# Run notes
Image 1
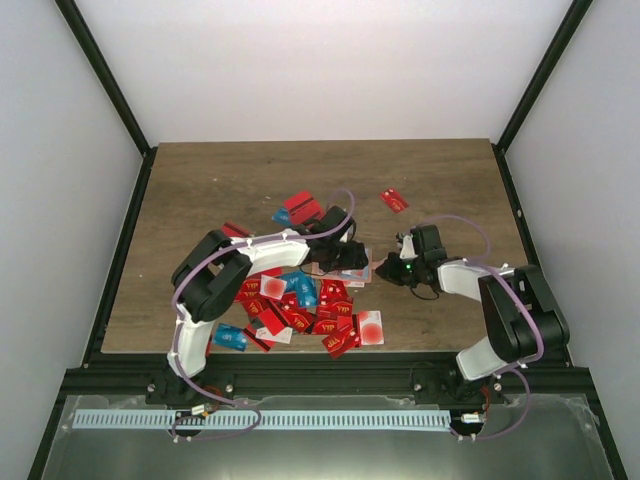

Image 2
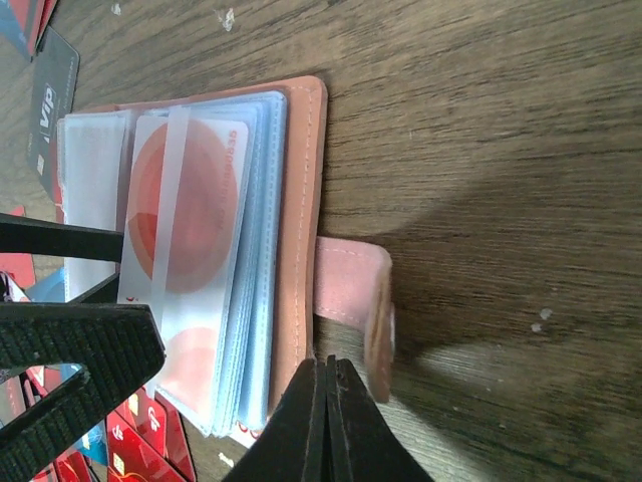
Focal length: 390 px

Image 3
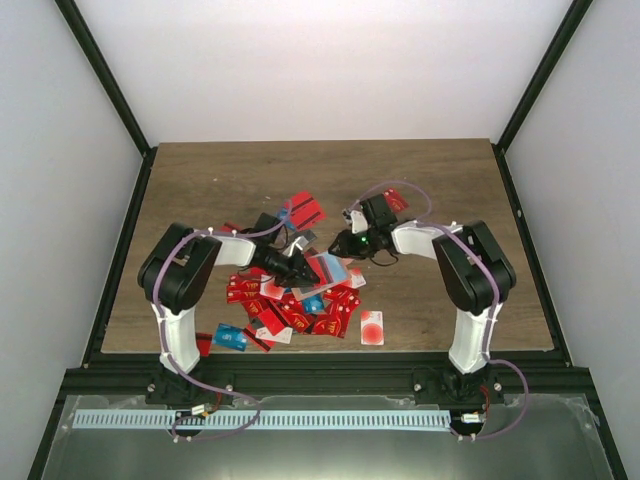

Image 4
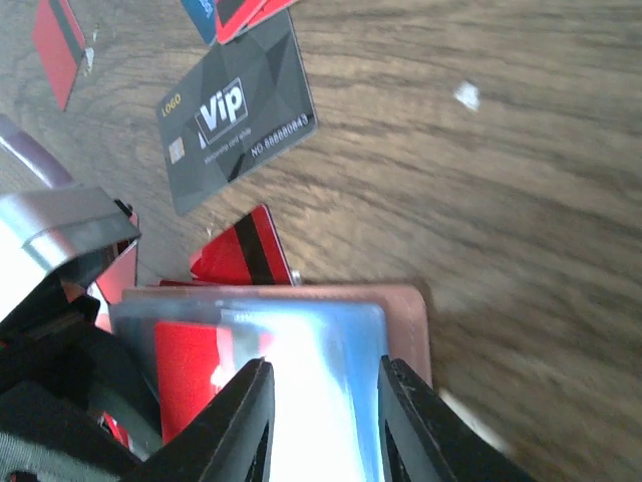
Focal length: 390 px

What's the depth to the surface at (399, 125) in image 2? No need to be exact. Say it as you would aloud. eighty-nine millimetres
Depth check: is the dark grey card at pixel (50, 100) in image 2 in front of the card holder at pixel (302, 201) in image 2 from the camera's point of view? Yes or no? no
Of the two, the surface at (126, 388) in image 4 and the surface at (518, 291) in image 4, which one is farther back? the surface at (126, 388) in image 4
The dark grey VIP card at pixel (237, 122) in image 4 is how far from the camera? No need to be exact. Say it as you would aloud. one hundred forty-five millimetres
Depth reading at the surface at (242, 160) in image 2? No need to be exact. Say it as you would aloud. one hundred one millimetres
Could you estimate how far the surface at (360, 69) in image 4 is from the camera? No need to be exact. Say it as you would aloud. one hundred eleven millimetres
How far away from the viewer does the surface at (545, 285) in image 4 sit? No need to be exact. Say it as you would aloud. eighty-four millimetres
